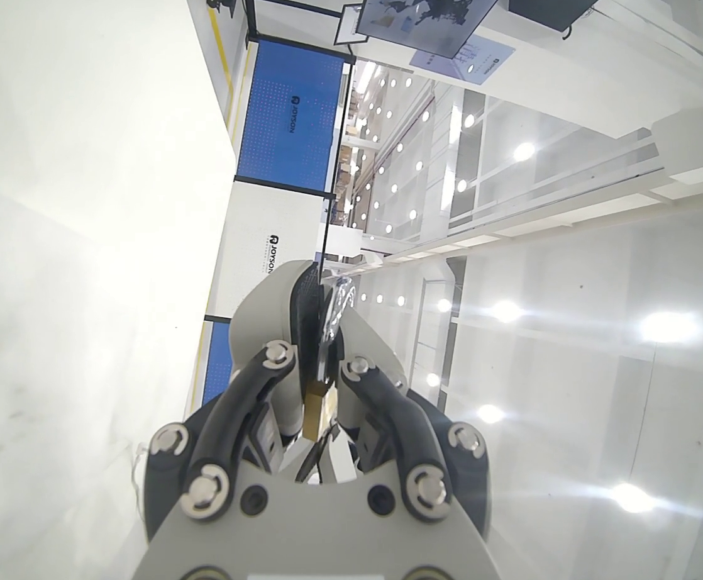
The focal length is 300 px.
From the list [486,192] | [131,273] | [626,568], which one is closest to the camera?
[131,273]

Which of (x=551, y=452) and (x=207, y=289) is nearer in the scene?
(x=207, y=289)

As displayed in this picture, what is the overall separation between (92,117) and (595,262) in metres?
7.473

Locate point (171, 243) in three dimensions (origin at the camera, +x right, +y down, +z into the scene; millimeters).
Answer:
(-203, -53, 321)

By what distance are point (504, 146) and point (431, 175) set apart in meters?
2.795

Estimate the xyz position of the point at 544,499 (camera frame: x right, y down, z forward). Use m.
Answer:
(4.188, 4.514, 6.486)

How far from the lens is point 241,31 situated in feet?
8.077

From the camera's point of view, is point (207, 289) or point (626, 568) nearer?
point (207, 289)

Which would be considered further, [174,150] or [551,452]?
[551,452]

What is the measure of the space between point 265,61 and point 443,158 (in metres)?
8.222

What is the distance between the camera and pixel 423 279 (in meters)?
10.927

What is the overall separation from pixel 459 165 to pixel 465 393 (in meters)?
6.954

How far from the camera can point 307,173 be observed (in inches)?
116.33

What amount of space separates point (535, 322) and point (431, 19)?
22.526 ft

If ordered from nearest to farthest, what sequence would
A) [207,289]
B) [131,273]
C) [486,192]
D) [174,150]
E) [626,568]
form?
[131,273]
[174,150]
[207,289]
[626,568]
[486,192]

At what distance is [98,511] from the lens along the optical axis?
0.252m

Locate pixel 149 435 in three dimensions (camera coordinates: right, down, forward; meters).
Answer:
(-0.264, 0.191, 0.364)

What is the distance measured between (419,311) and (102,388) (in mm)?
11255

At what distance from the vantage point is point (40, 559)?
170mm

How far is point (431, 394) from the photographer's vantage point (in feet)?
33.618

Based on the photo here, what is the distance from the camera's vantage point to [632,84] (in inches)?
108.12

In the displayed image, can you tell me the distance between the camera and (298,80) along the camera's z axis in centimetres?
286.5

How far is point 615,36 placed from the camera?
2.653 meters
